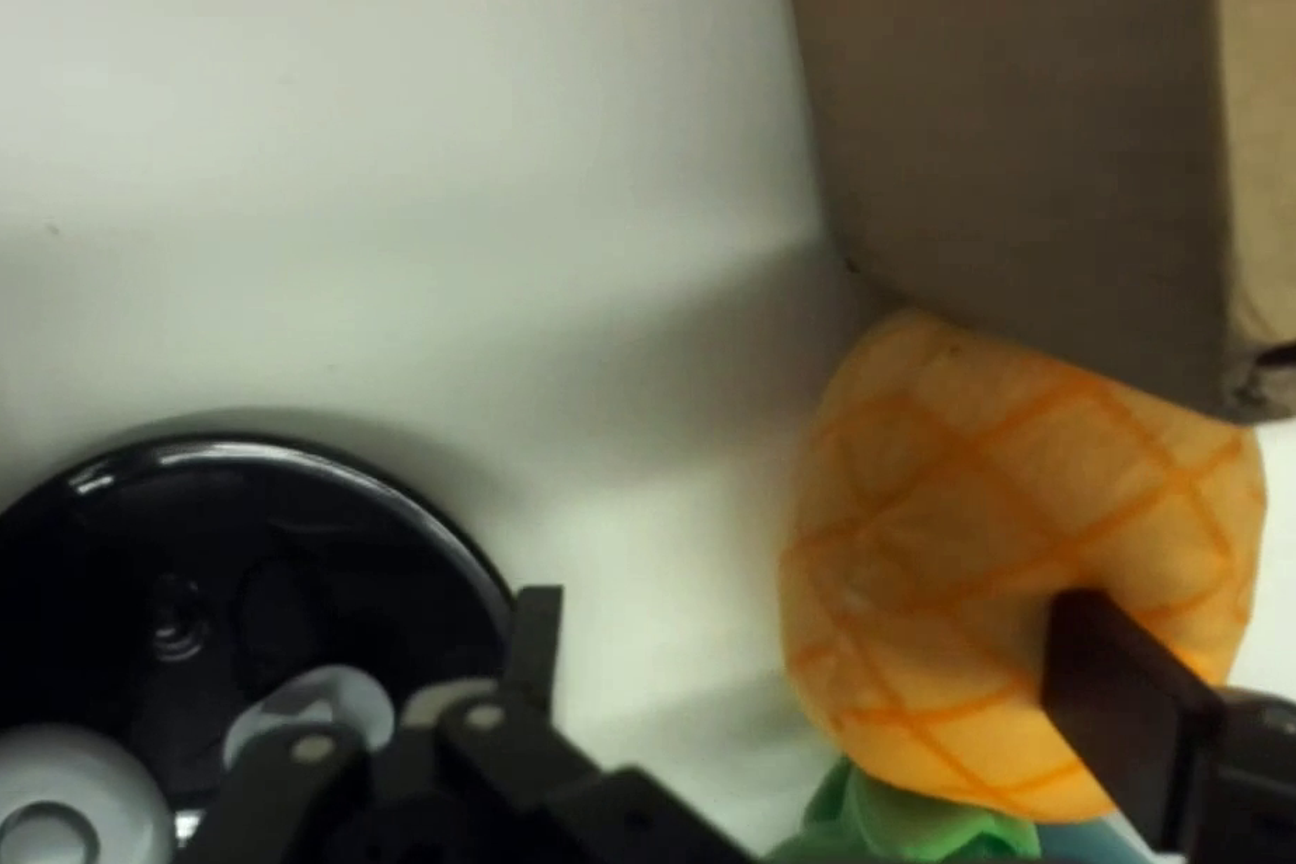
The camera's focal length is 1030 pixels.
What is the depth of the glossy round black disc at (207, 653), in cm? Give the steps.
True size ≈ 7.1 cm
Endpoints: (187, 813), (235, 436)
Apparent size = √((235 − 187)² + (813 − 436)²) = 380 px
Depth = focal length × true size / apparent size = 1030 × 7.1 / 380 = 19.2 cm
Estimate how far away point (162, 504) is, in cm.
18.1
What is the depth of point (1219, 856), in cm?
8.8
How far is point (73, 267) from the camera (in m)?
0.173
